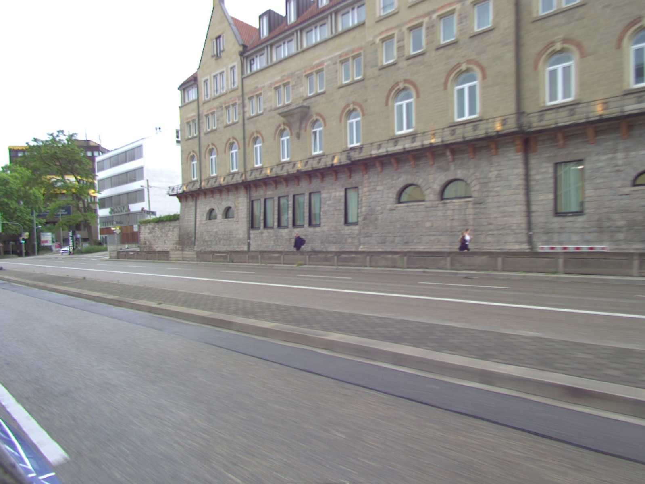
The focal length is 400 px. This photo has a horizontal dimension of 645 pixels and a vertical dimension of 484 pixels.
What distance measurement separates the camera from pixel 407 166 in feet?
72.0

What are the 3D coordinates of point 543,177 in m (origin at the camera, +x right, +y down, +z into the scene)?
(9.96, -2.84, 17.87)

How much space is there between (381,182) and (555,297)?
47.2 ft

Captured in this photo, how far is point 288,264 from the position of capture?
77.9 feet

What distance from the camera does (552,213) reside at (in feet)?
57.7

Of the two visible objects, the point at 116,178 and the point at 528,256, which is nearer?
the point at 528,256

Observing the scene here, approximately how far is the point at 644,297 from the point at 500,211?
9.74m

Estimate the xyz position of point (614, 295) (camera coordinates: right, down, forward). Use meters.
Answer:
(7.22, 1.29, 9.76)

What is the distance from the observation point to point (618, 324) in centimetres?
643

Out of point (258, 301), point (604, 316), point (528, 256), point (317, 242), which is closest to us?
point (604, 316)

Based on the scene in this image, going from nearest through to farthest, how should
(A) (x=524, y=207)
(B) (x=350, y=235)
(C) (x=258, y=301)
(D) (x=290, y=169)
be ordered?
(C) (x=258, y=301) → (A) (x=524, y=207) → (B) (x=350, y=235) → (D) (x=290, y=169)

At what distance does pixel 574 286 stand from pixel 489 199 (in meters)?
7.73

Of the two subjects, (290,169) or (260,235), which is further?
(260,235)

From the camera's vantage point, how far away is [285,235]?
29.5m

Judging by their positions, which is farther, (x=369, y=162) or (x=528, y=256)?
(x=369, y=162)

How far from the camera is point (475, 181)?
19.3 metres

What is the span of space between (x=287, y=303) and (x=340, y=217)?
54.2 feet

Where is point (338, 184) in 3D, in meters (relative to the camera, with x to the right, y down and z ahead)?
(1.02, -3.61, 26.13)

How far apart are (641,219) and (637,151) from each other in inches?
104

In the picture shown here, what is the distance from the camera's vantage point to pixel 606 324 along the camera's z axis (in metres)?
6.51

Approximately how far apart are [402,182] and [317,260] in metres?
6.25

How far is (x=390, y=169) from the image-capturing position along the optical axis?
2271 centimetres

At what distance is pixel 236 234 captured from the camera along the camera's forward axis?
33450 mm
